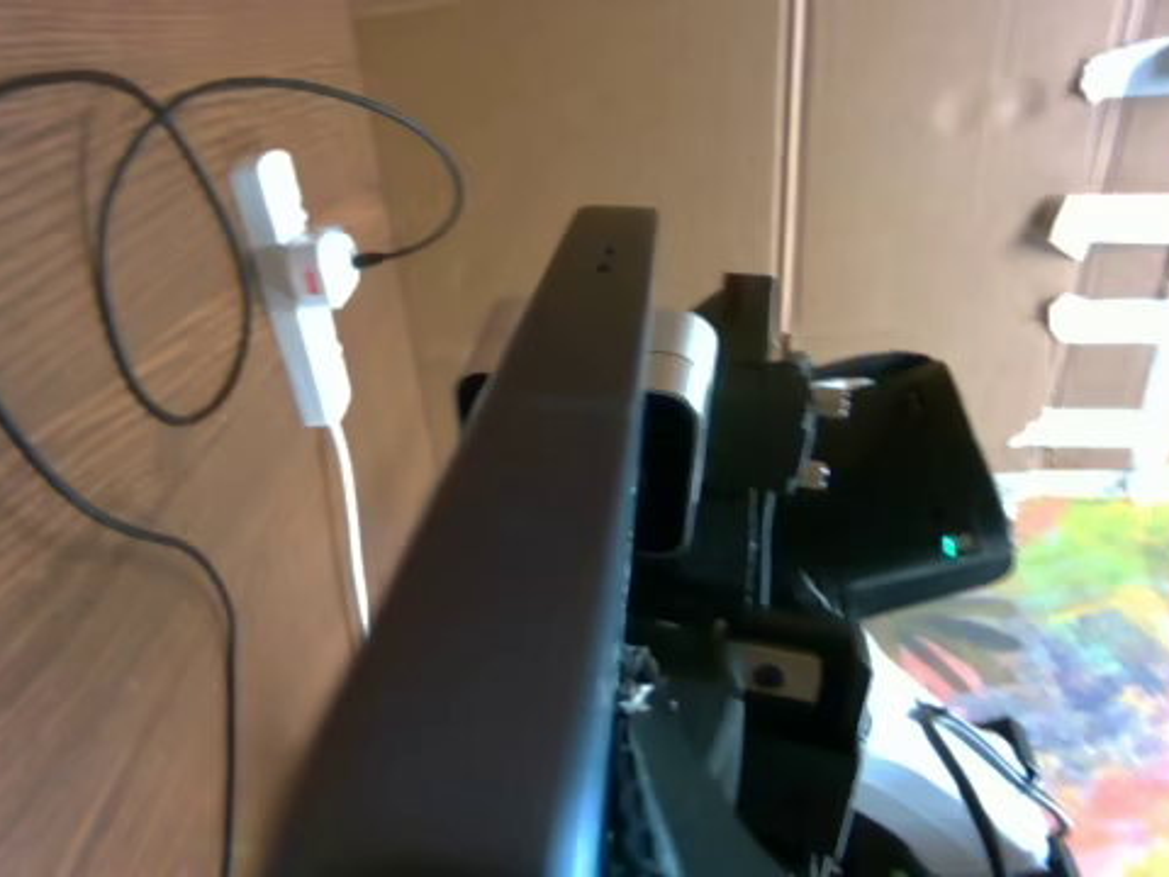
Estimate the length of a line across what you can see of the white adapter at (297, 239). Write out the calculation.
True size ~ 20.7 cm
Edge pixels: (269, 151), (350, 401)
Size in pixels = sqrt((350 - 269)**2 + (401 - 151)**2) = 263 px
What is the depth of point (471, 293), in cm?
92.2
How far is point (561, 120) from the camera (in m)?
0.823
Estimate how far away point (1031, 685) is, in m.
1.112
